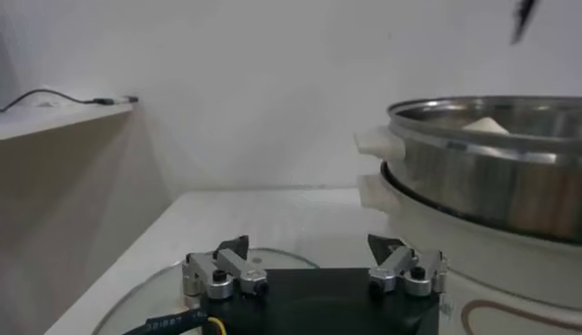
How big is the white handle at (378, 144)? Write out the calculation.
Real span ≈ 4.5 cm
Edges: (357, 148), (403, 141)
Apparent span = √((403 - 357)² + (148 - 141)²) = 47 px
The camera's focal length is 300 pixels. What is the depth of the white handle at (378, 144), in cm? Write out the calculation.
Distance = focal length · real span / apparent span = 300 · 4.5 / 47 = 28.7 cm
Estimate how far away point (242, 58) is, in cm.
64.0
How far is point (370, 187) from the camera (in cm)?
34.8
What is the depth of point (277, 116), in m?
0.676
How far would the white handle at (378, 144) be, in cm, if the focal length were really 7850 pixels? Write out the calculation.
Distance = focal length · real span / apparent span = 7850 · 4.5 / 47 = 751.6 cm
